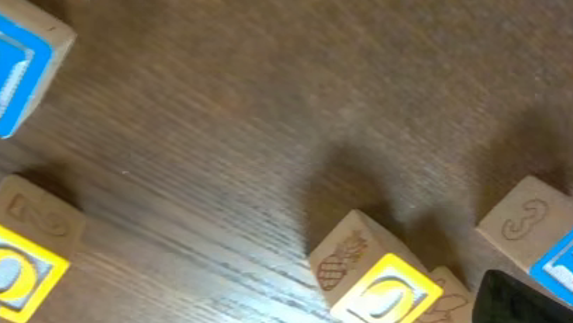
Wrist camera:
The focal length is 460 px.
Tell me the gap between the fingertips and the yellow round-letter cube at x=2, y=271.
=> About 7.9 cm.
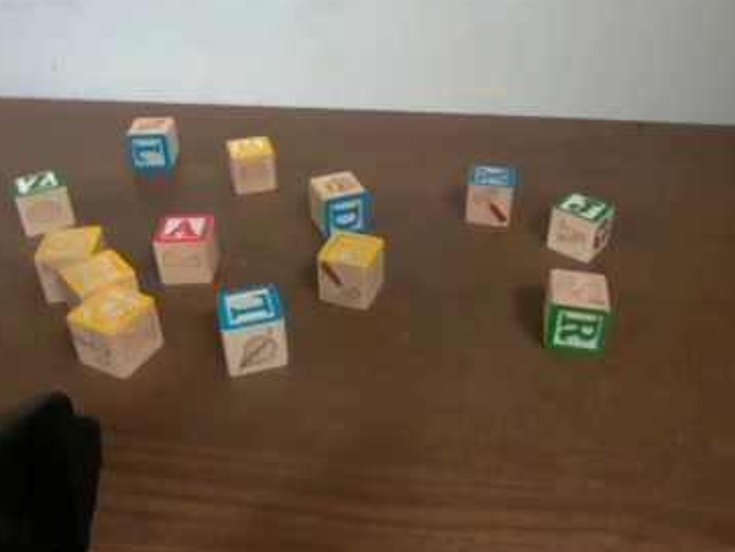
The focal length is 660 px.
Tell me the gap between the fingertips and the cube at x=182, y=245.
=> About 31.5 cm.
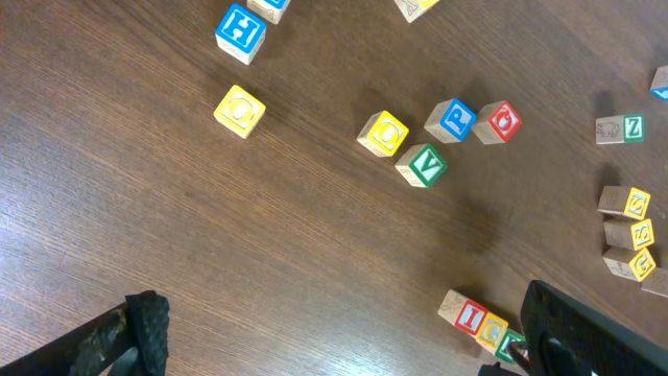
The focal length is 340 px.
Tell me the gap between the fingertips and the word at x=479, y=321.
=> About 30.0 cm.
